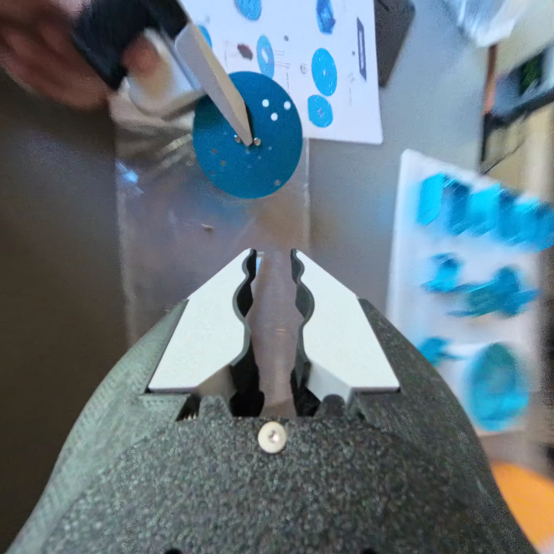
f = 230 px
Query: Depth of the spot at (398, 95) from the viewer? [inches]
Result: roughly 11.6 in
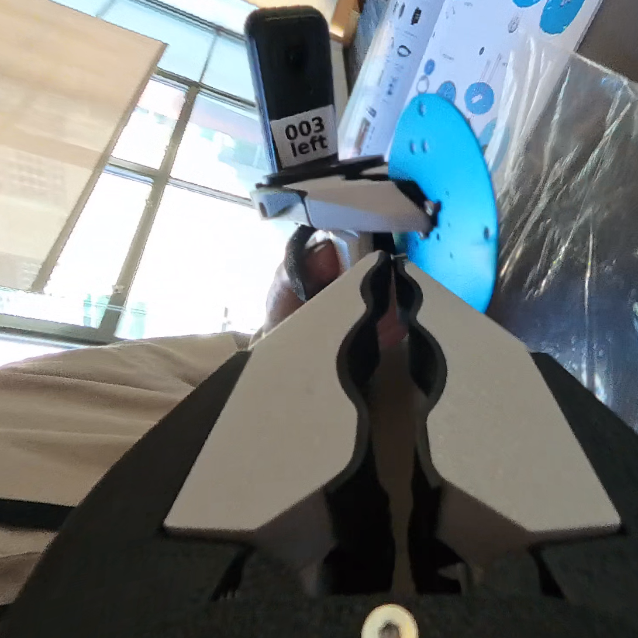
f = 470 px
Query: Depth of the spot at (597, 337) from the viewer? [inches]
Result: roughly 6.3 in
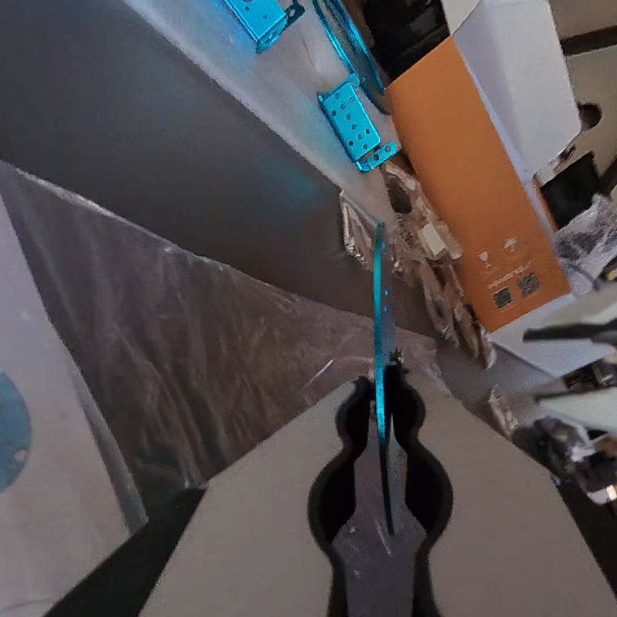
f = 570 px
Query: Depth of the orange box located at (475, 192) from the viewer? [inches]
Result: roughly 21.7 in
